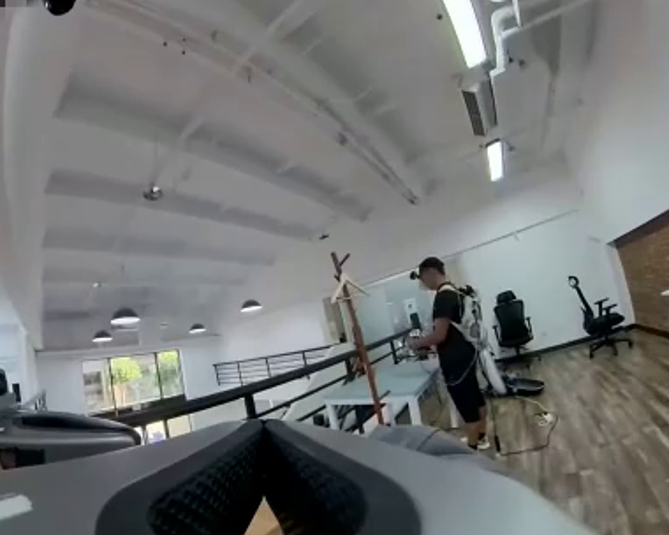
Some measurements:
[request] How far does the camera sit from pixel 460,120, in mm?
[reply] Looks like 3280 mm.
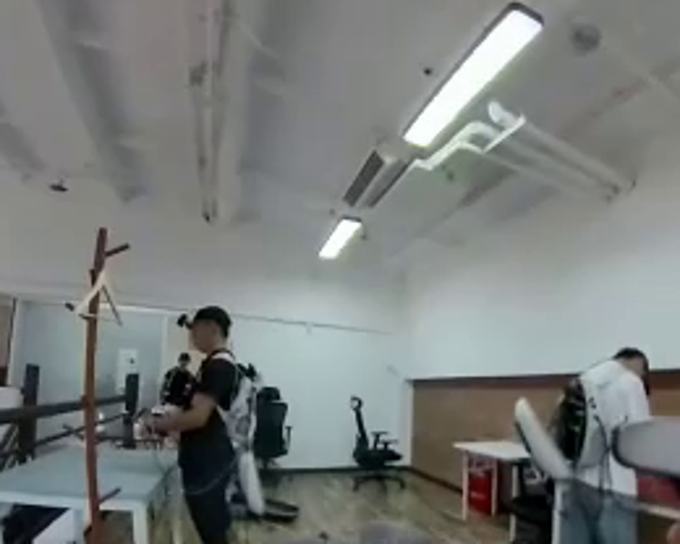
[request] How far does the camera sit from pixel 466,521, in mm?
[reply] Looks like 2937 mm.
